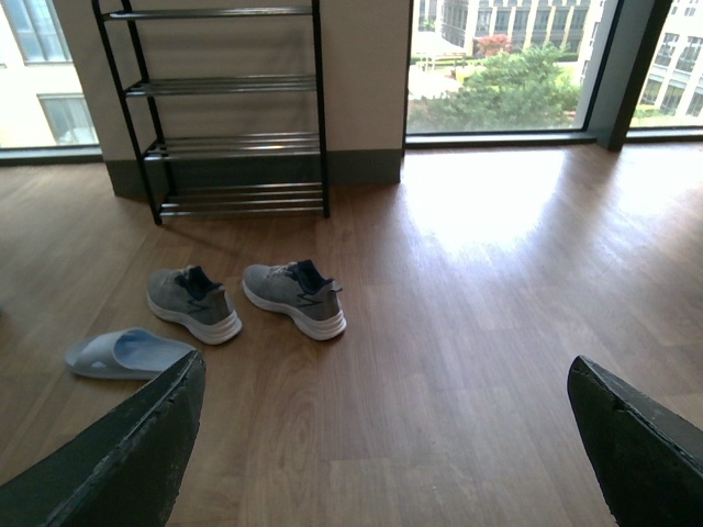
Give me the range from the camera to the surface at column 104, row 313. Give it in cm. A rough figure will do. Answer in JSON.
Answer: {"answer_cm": 92}
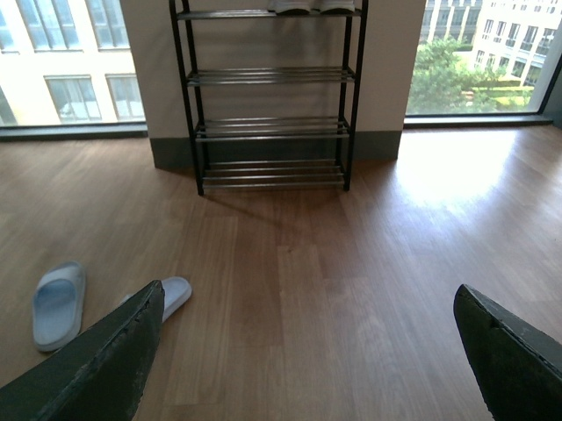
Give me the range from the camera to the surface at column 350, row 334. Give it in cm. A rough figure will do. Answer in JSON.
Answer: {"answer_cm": 70}
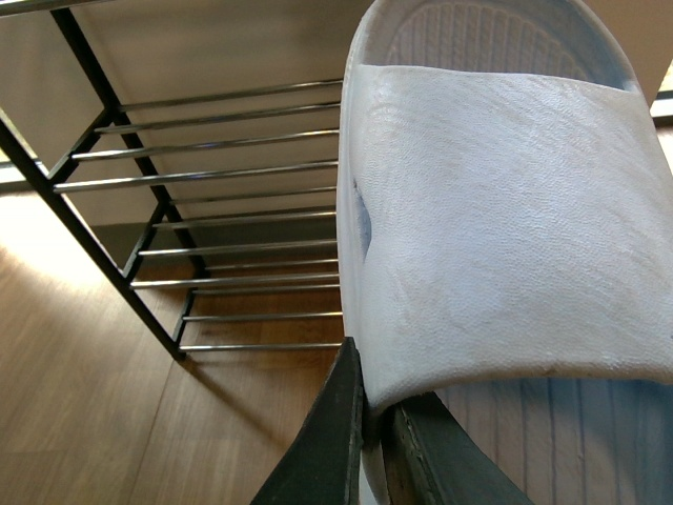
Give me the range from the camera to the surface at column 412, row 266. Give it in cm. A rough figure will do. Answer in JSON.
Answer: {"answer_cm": 8}
